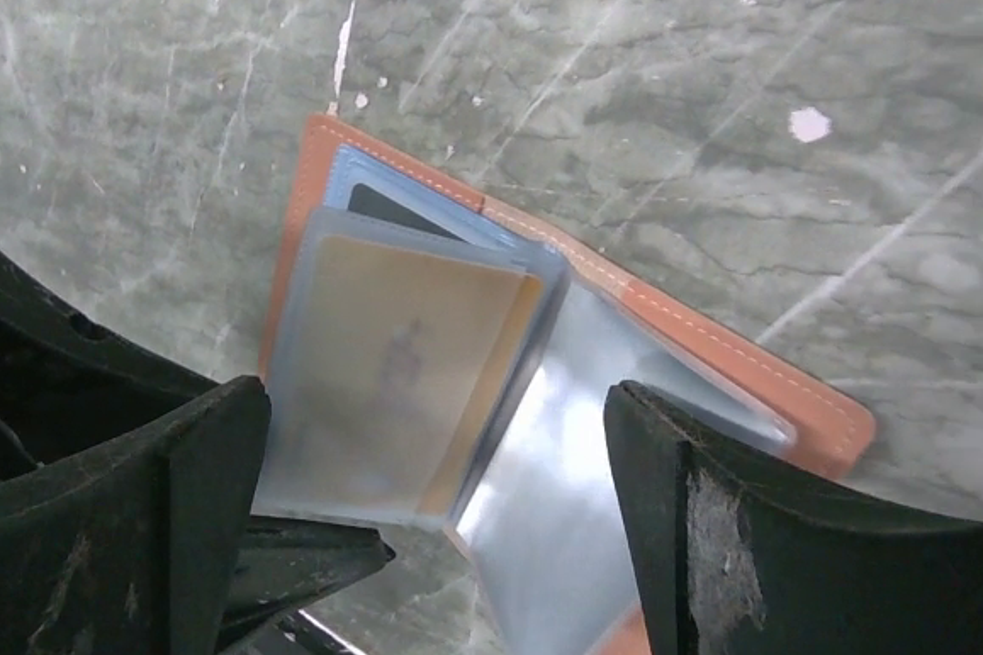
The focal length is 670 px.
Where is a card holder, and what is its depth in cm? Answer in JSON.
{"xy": [785, 413], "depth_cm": 15.3}
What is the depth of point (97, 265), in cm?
26.6
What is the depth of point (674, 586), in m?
0.100
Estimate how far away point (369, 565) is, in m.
0.173
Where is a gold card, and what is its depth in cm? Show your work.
Pixel: (408, 336)
Edge pixels: (292, 364), (494, 404)
Span in pixels = √((494 − 292)² + (404 − 364)²) = 206 px
True span ≈ 5.4 cm
Distance = focal length × true span / span in pixels = 670 × 5.4 / 206 = 17.6 cm
